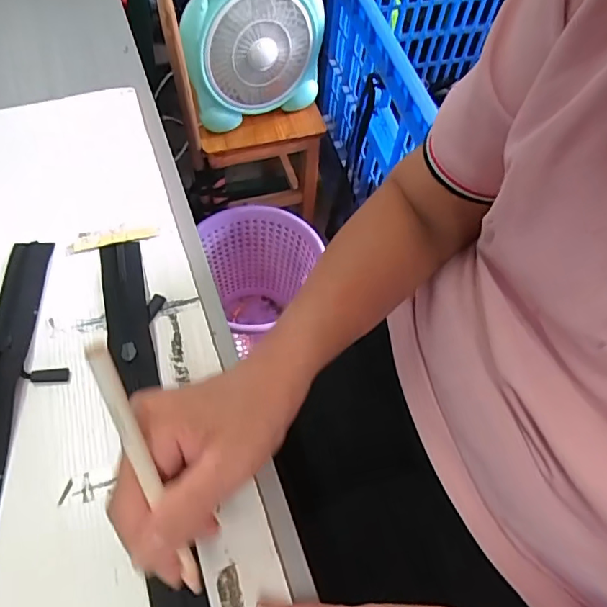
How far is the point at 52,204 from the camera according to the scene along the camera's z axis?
1.822 feet

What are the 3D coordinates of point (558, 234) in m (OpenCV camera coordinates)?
(0.123, -0.033, 0.262)

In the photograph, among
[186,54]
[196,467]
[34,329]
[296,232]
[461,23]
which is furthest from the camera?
[461,23]

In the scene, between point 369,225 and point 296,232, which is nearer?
point 369,225

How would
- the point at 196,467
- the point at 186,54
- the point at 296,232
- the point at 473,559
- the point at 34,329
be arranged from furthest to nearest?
the point at 296,232, the point at 186,54, the point at 473,559, the point at 34,329, the point at 196,467

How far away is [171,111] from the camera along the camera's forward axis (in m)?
1.37

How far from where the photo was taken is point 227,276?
3.728 feet

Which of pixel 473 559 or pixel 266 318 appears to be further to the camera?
pixel 266 318

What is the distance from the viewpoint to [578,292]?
0.27 metres

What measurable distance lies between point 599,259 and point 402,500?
0.29 meters

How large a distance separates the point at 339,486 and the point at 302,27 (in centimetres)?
74.8

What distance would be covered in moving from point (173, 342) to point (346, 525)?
0.22 metres

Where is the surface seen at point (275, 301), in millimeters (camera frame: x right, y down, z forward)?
(-69, -5, 1237)

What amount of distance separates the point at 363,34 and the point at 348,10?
0.07 meters

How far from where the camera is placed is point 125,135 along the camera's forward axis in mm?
527

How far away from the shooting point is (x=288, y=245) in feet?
3.48

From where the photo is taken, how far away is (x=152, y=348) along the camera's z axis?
35.4 cm

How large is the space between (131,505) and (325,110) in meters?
1.09

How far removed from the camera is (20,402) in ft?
1.09

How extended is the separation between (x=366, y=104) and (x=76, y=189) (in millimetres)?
542

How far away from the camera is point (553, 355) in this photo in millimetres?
298

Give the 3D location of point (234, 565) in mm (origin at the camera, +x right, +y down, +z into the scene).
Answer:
(-40, 150, 297)
